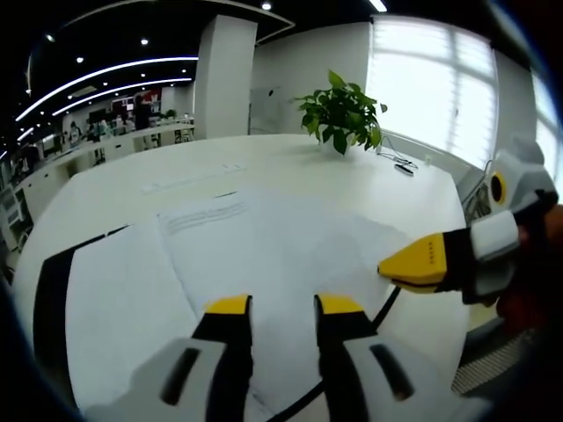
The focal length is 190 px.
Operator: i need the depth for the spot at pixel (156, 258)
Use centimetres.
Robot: 17 cm.
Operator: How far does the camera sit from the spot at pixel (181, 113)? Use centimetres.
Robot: 520 cm.
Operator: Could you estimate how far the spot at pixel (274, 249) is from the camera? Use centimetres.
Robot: 21 cm.
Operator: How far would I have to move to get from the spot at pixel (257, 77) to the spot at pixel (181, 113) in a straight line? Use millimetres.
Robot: 3934 mm.
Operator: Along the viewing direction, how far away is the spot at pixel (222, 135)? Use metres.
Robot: 2.53 m.
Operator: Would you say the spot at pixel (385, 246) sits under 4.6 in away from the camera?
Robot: No.
